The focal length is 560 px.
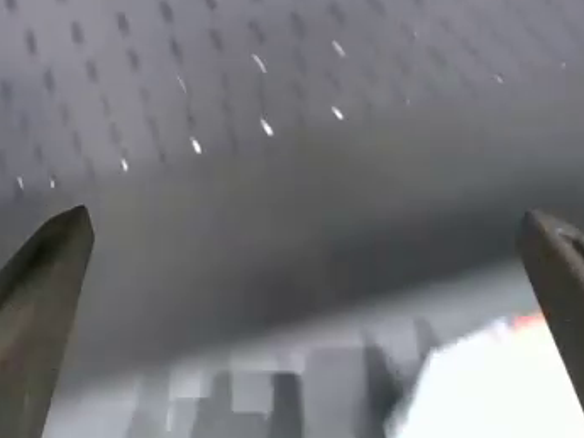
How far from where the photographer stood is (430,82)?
400 millimetres

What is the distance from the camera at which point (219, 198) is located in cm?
37.2

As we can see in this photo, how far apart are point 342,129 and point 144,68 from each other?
14.5 cm

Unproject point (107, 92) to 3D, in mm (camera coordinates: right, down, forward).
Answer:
(-110, -75, 331)

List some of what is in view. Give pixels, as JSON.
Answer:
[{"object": "pack", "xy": [496, 437]}]

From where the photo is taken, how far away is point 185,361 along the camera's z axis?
0.987 ft

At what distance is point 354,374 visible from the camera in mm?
293

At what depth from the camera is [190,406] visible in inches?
11.16

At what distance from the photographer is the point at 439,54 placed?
0.388m

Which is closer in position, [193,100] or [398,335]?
[398,335]

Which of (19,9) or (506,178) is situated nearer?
(19,9)

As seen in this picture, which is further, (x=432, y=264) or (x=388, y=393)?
(x=432, y=264)

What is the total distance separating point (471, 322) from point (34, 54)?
0.282m

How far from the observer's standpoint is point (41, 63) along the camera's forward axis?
12.11 inches

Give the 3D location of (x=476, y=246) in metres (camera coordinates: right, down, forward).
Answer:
(0.110, 0.017, 0.337)

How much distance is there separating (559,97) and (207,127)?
25.2 centimetres

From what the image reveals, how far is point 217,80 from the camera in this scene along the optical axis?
1.146 ft

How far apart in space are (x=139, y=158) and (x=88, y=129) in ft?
0.124
